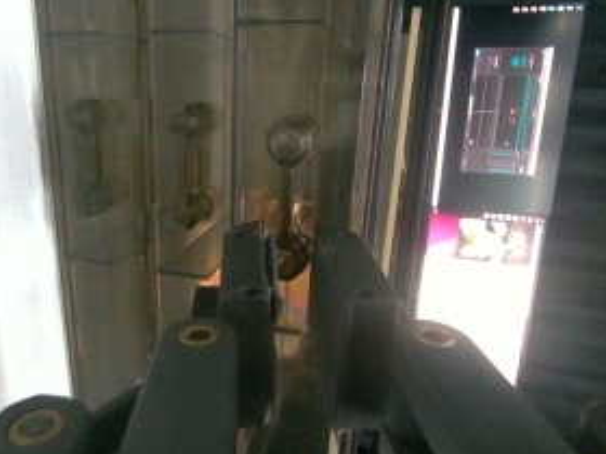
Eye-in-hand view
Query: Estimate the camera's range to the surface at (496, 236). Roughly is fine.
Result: about 69 in
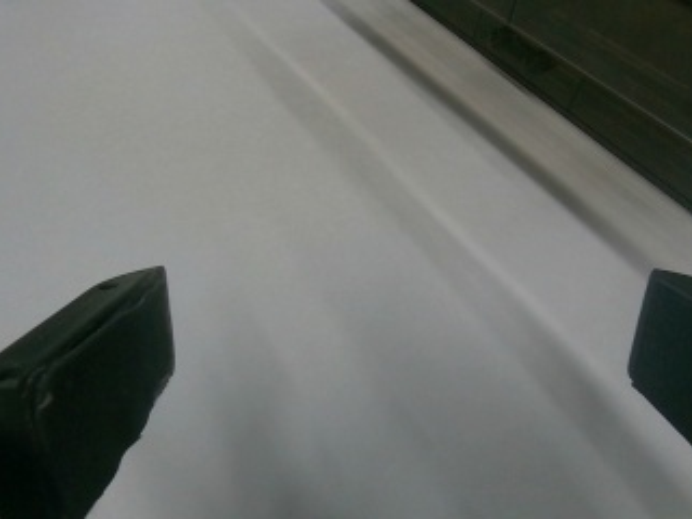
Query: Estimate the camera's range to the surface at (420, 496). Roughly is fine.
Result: about 5 in
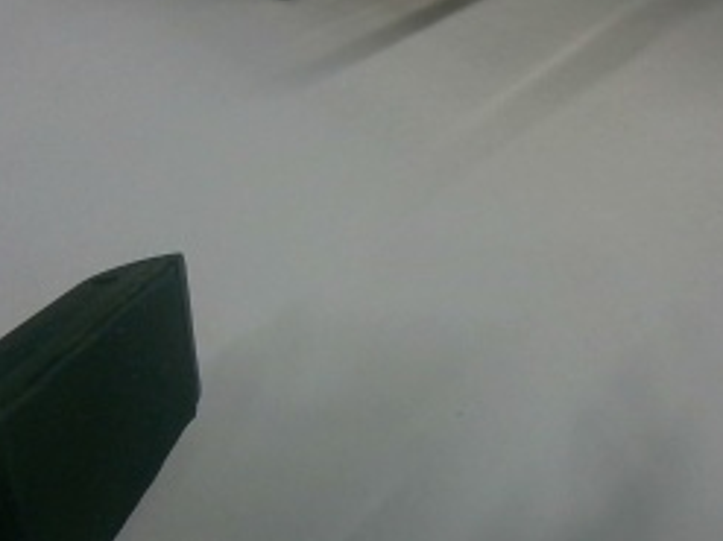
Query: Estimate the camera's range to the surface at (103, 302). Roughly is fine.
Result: about 3 in
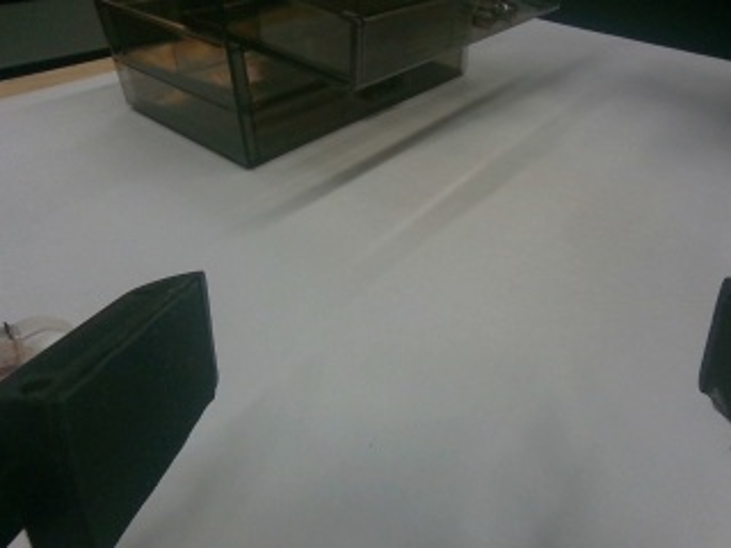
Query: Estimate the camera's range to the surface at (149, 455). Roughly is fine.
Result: about 3 in
